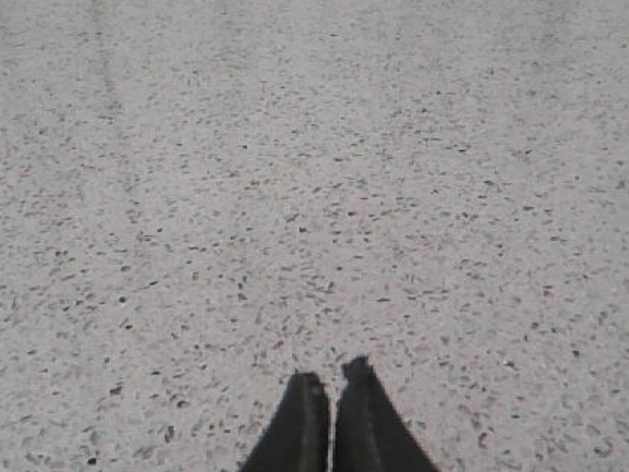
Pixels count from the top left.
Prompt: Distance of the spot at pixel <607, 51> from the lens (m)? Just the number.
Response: 0.329

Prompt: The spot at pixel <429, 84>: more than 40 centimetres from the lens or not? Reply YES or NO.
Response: NO.

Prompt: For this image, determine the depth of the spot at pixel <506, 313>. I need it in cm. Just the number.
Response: 19.5

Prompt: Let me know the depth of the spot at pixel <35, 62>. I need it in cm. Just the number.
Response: 34.8

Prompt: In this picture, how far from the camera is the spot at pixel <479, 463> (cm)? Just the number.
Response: 15.9

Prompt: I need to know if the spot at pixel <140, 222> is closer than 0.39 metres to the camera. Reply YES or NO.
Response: YES.

